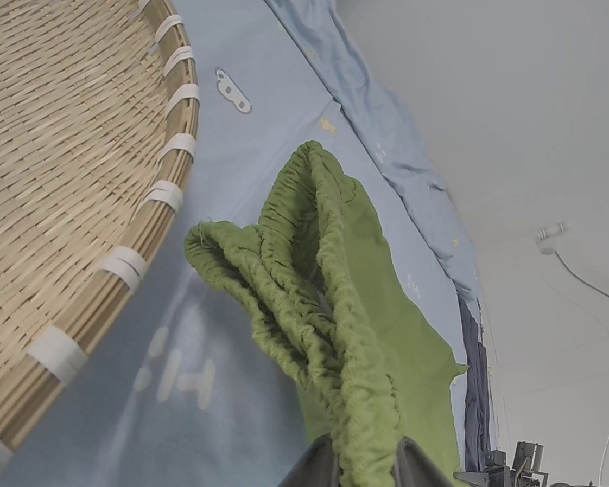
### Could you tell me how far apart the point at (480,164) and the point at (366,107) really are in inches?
In the real scene, the point at (480,164) and the point at (366,107) are separated by 52.9 inches, point to point.

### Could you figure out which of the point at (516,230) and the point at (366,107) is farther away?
Between the point at (516,230) and the point at (366,107), the greater distance from the camera belongs to the point at (516,230).

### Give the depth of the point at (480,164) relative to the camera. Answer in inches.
The distance between the lens and the point at (480,164) is 58.7 inches.

